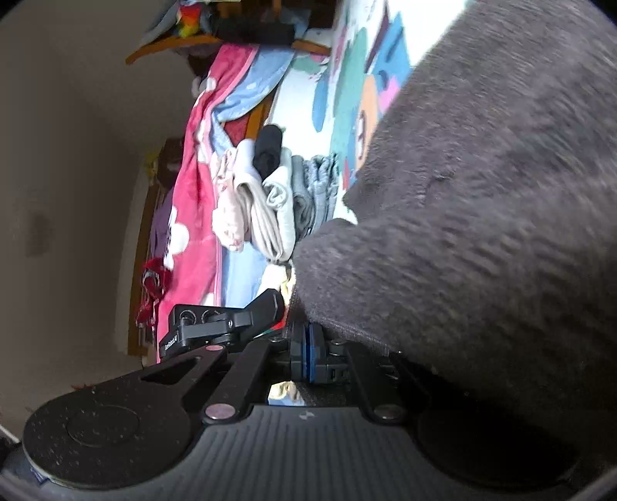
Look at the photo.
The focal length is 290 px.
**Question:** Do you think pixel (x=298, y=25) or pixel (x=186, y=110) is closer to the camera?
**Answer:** Pixel (x=298, y=25), it seems.

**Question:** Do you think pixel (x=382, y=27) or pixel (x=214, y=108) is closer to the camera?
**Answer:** Pixel (x=382, y=27), it seems.

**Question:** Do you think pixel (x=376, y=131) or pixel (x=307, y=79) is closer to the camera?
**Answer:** Pixel (x=376, y=131), it seems.

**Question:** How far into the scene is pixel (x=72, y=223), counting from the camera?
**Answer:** Depth: 2.411 metres.

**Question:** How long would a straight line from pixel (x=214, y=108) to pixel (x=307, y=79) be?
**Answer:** Around 0.368 metres.

